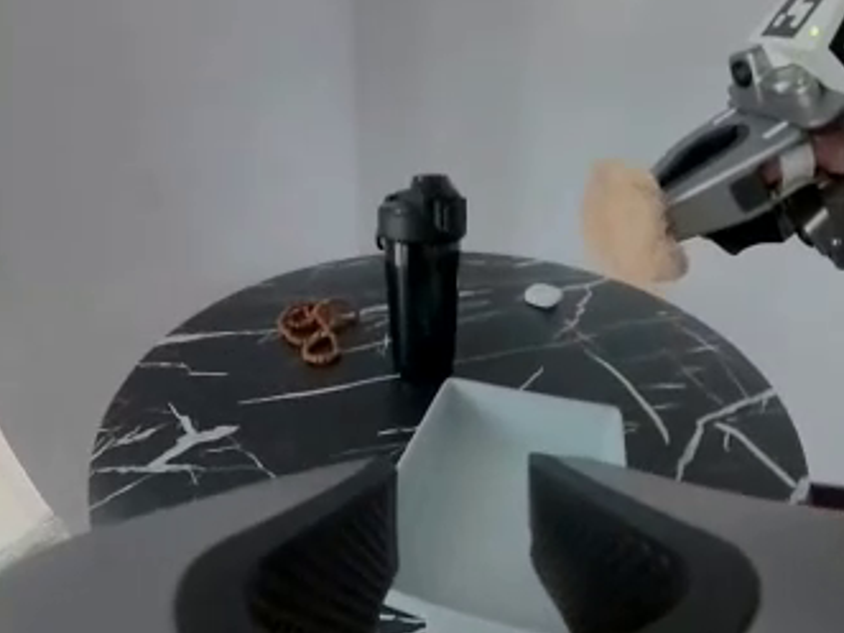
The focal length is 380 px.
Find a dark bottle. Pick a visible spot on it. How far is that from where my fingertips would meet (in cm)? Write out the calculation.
Where the fingertips would meet: pixel (487, 444), depth ≈ 11.0 cm
Dark bottle: pixel (422, 276), depth ≈ 36.4 cm
Ahead = object depth − fingertip depth = 36.4 − 11.0 = 25.4 cm
Right of the fingertips ≈ -4.6 cm
Down from the fingertips ≈ -4.5 cm
Distance = √(ahead² + right² + down²) = √(25.4² + (-4.6)² + (-4.5)²) = 26.2 cm
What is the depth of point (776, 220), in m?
0.20
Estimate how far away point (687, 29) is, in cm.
70.7
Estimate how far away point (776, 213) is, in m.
0.19
